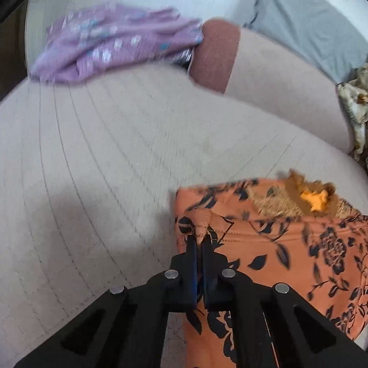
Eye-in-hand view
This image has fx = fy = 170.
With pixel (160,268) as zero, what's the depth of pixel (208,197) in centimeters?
Depth difference is 3.0 cm.
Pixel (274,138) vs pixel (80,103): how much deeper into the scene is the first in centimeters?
About 7.4 cm.
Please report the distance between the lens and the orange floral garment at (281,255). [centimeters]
14.5 cm from the camera.
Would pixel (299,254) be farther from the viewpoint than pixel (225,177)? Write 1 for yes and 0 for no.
0
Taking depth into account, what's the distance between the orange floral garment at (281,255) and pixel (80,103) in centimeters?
Approximately 37.0 cm.
